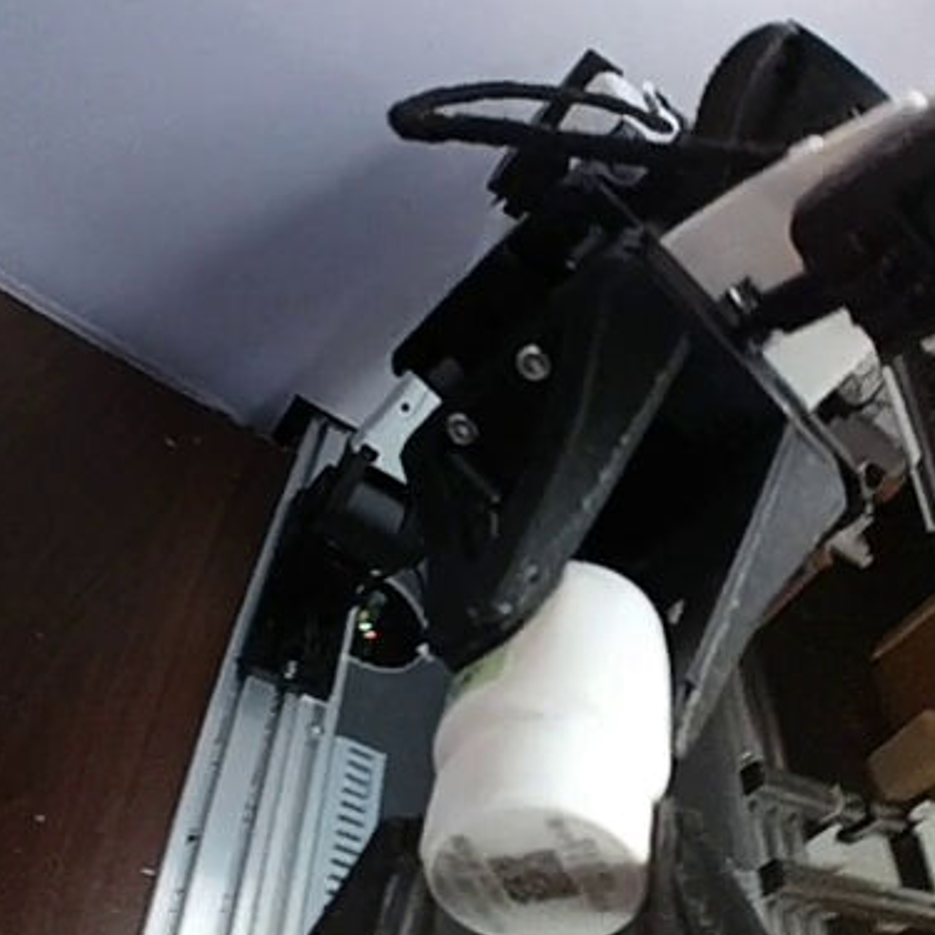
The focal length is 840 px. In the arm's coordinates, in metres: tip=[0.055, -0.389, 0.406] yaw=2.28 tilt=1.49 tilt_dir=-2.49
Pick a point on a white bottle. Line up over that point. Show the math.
White bottle: pixel (549, 754)
Spot straight below the gripper: (536, 852)
Gap right in the picture ≈ -0.010 m
Gap up in the picture ≈ 0.001 m
Picture right, in the arm's axes = (cos(yaw), sin(yaw)) = (cos(2.28), sin(2.28)) = (-0.651, 0.759)
Picture up, in the arm's axes = (-sin(yaw), cos(yaw)) = (-0.759, -0.651)
Move = gap right × picture right + gap up × picture up = -0.010 × (-0.651, 0.759) + 0.001 × (-0.759, -0.651) = (0.006, -0.008) m
Target = tip + move = (0.055, -0.389) + (0.006, -0.008) = (0.061, -0.397) m
Length of the move = √(0.006² + (-0.008)²) = 0.010 m
Lined up already (within 0.02 m)? 0.010 < 0.02, so yes
